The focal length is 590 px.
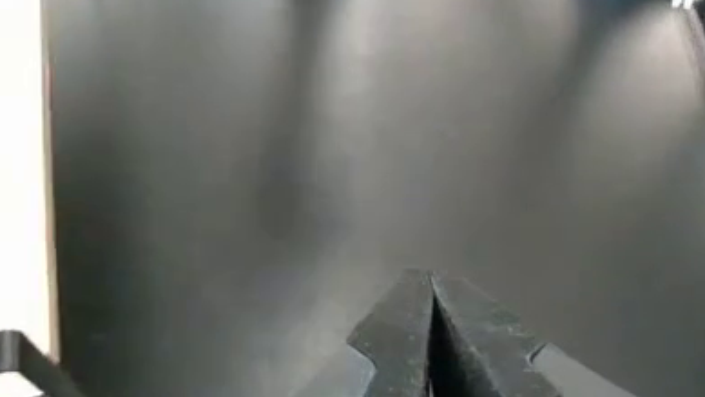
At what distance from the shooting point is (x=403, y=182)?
0.411 meters

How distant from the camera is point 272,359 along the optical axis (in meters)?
0.334

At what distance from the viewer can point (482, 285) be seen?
37.6 centimetres

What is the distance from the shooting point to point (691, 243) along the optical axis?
1.361 feet

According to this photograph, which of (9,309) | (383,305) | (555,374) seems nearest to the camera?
(555,374)

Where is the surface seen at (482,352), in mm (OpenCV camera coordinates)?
(16, 19, 71)

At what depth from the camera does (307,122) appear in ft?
1.404

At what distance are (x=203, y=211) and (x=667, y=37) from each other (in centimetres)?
45.5

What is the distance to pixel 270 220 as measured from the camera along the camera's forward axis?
38.2cm

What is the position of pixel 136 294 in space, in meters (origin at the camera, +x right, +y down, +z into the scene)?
(-0.124, 0.056, 0.344)

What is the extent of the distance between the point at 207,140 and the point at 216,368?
15.8 centimetres

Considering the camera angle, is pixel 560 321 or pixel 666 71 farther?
pixel 666 71

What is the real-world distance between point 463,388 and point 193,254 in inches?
12.04

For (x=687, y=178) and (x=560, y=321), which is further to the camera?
(x=687, y=178)

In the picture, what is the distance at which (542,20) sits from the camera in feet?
1.729

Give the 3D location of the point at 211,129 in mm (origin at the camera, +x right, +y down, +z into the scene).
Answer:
(-98, -48, 414)

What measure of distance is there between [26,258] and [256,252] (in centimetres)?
18.1

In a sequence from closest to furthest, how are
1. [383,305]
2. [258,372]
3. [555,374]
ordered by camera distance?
[555,374]
[383,305]
[258,372]

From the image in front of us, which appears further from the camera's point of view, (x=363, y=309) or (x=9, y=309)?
(x=363, y=309)

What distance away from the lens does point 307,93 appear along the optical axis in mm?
443

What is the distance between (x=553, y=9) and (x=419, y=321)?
52.7 cm

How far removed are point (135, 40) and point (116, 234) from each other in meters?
0.165

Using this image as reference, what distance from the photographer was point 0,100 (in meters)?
0.225
